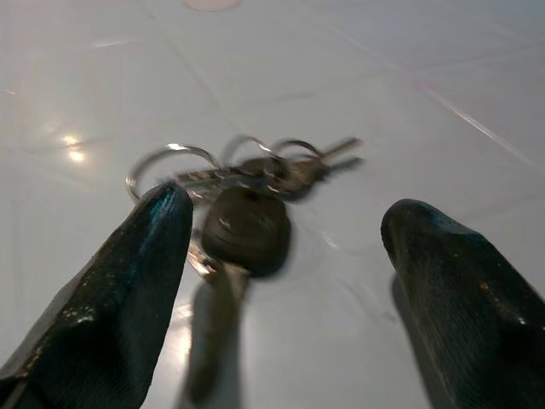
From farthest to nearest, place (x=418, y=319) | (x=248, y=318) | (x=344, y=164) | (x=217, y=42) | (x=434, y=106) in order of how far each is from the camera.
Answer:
(x=217, y=42), (x=434, y=106), (x=344, y=164), (x=248, y=318), (x=418, y=319)

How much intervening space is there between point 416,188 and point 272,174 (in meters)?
0.062

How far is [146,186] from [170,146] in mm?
27

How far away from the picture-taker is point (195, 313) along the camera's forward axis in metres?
0.113

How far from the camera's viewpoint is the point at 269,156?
0.159 meters

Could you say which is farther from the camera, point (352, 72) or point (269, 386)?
point (352, 72)

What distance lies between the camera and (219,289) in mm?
118

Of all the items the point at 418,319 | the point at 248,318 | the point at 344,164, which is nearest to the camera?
the point at 418,319

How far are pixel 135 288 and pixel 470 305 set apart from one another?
0.205 feet

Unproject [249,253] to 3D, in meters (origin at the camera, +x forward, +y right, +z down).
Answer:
(0.125, -0.009, 0.019)

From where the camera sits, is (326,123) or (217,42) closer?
(326,123)

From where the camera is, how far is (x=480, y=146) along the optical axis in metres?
0.165

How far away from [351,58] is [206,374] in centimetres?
20.2

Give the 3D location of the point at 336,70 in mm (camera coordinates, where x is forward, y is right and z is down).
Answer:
(213, 40, -82)

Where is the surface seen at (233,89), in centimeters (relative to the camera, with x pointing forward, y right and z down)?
(20.1, -2.3, -6.5)

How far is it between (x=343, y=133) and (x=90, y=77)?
161 millimetres

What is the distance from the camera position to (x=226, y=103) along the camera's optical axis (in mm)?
191

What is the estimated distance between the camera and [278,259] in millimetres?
125

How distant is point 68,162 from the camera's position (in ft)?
0.537

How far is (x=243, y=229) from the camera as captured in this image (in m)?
0.130

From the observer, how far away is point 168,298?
0.080 m

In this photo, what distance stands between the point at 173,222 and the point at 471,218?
11.5cm

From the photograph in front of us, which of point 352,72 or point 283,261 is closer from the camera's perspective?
point 283,261
